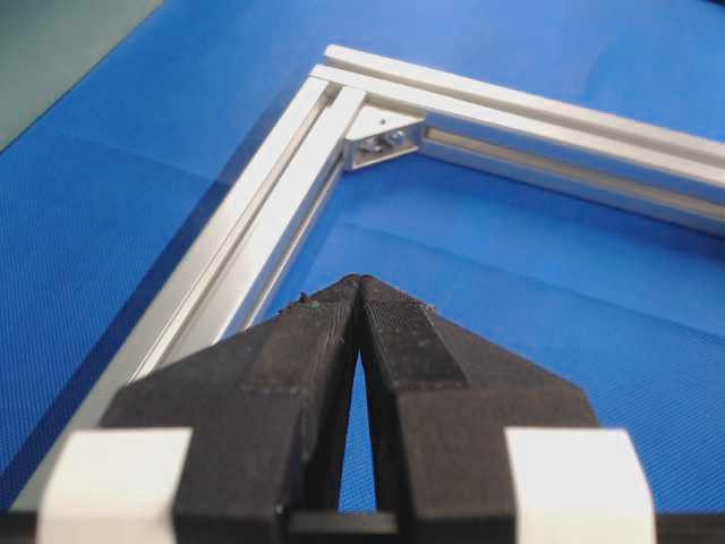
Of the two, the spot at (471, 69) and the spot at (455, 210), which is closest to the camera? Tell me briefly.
It's the spot at (455, 210).
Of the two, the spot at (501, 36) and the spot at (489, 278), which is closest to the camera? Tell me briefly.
It's the spot at (489, 278).
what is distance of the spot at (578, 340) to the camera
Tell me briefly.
It's roughly 273 mm from the lens.
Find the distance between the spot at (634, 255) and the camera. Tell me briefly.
Maybe 305 mm.
